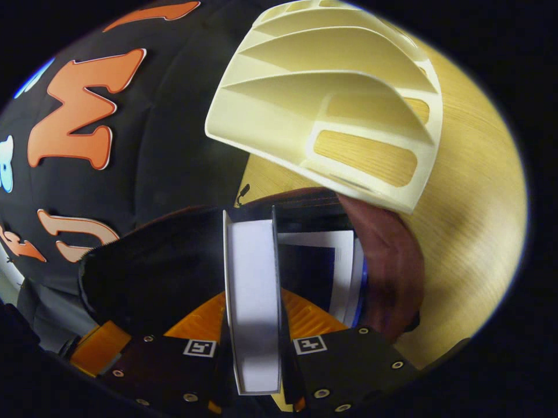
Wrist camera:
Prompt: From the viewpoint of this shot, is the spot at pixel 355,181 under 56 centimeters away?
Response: yes

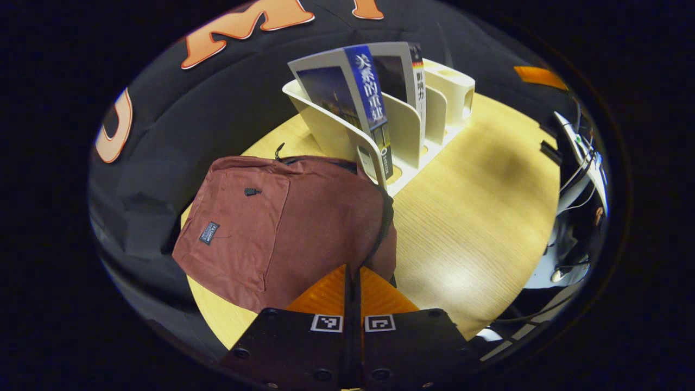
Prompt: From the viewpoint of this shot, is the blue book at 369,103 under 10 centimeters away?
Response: no

